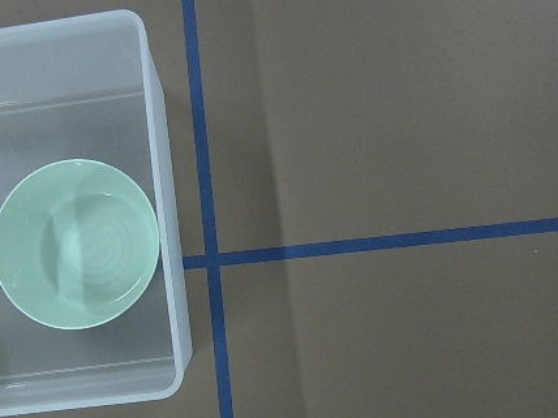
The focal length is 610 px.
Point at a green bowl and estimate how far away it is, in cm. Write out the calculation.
Pixel: (74, 242)
Edges: (76, 159), (76, 328)
Apparent size = 328 − 159 = 169 px
Physical size ≈ 12.2 cm
Depth = focal length × physical size / apparent size = 610 × 12.2 / 169 = 44.0 cm
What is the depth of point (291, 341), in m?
0.456
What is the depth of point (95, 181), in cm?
47.0
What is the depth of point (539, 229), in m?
0.453
